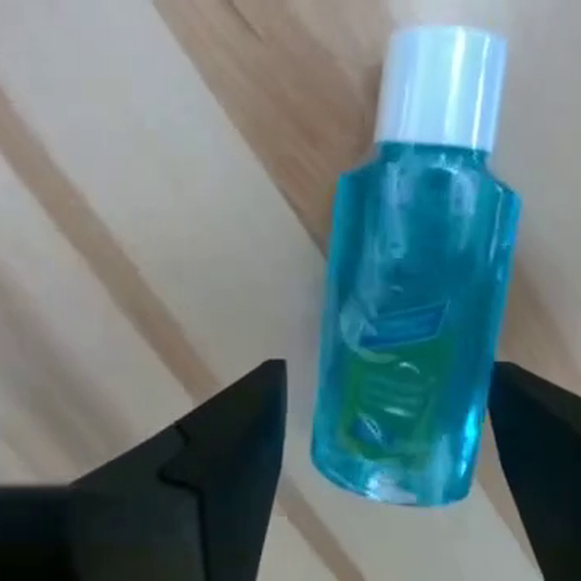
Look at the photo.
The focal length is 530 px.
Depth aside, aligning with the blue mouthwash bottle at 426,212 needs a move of 0.00 metres to the right and 0.04 metres up.
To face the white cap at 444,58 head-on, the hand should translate 0.01 metres to the right and 0.06 metres up.
